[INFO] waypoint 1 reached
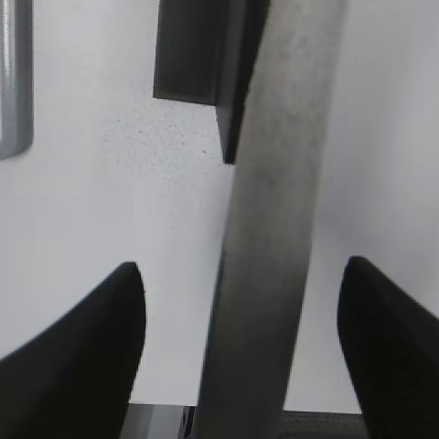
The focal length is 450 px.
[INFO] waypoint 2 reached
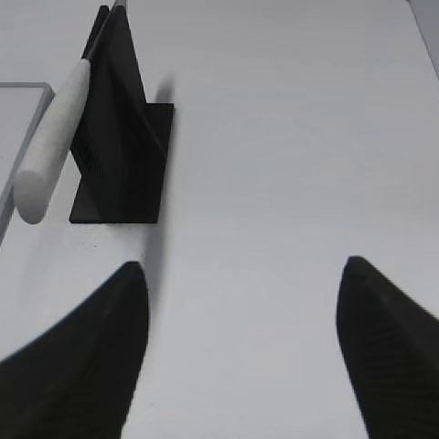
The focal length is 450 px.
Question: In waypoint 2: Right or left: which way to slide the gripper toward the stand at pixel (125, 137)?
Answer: Left

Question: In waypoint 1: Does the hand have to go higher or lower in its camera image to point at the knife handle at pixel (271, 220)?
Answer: Up

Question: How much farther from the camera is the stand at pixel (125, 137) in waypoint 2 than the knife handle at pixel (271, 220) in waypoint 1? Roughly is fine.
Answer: 308 mm

